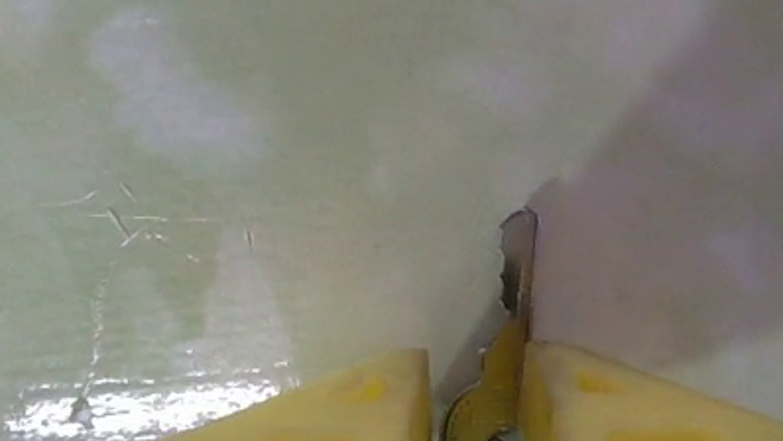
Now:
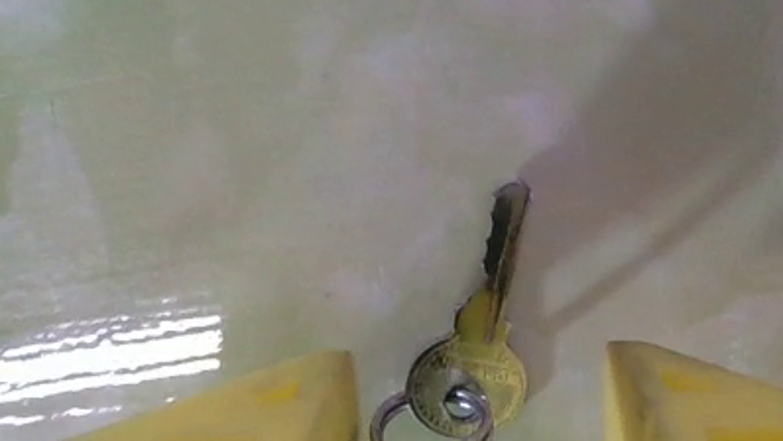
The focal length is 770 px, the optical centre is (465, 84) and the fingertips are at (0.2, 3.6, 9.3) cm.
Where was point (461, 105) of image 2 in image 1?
[661, 244]
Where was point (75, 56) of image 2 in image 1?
[273, 183]
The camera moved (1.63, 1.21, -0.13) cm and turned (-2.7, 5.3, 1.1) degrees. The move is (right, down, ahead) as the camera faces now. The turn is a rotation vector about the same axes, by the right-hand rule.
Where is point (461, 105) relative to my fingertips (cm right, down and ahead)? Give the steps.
Same point in image 1: (661, 244)
Lens distortion: small
Corrected for the turn = (661, 244) rotated by (2.7, -5.3, -1.1) degrees = (588, 201)
Parallax in x = 588 − 461 = 127 px
Pixels from centre = 588 − 465 = 123 px
Depth = (focal length × move right − pixels from centre × move ahead) / parallax = (770 × 1.63 − 123 × (-0.13)) / 127 = (1255.1 − (-15.99)) / 127 = 1271.09 / 127 = 10.0 cm
Right of the camera = (x − centre x) × depth / focal length = (461 − 465) × 10.0 / 770 = -0.1 cm
Down from the camera = (y − centre y) × depth / focal length = (105 − 84) × 10.0 / 770 = 0.3 cm
Offset = (right, down, depth) − fingertips = (-0.1, 0.3, 10.0) − (0.2, 3.6, 9.3) = (-0.3, -3.3, 0.7) cm
Would closing now pinch that exact spot? no
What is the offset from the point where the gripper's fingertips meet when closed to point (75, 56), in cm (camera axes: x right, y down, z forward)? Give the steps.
Same point in image 1: (273, 183)
Lens distortion: small
Corrected for the turn = (273, 183) rotated by (2.7, -5.3, -1.1) degrees = (198, 153)
Parallax in x = 198 − 75 = 123 px
Pixels from centre = 198 − 465 = -267 px
Depth = (focal length × move right − pixels from centre × move ahead) / parallax = (770 × 1.63 − (-267) × (-0.13)) / 123 = (1255.1 − 34.71) / 123 = 1220.39 / 123 = 9.9 cm
Right of the camera = (x − centre x) × depth / focal length = (75 − 465) × 9.9 / 770 = -5.0 cm
Down from the camera = (y − centre y) × depth / focal length = (56 − 84) × 9.9 / 770 = -0.4 cm
Offset = (right, down, depth) − fingertips = (-5.0, -0.4, 9.9) − (0.2, 3.6, 9.3) = (-5.2, -4.0, 0.6) cm
Would closing now pinch that exact spot? no
